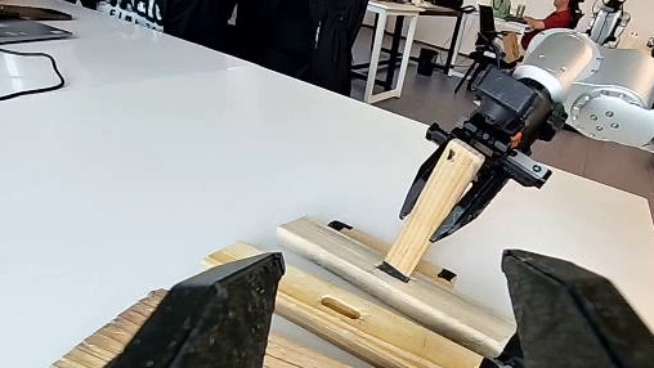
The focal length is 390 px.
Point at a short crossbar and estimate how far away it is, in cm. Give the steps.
Location: (430, 206)
Endpoints: (396, 269), (469, 146)
Size in pixels = sqrt((469 - 396)^2 + (269 - 146)^2) = 143 px
Physical size ≈ 10.5 cm
Distance from the camera = focal length * physical size / size in pixels = 390 * 10.5 / 143 = 28.6 cm
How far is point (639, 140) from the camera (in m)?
0.313
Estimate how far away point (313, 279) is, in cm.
28.2
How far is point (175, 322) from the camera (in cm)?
6.3
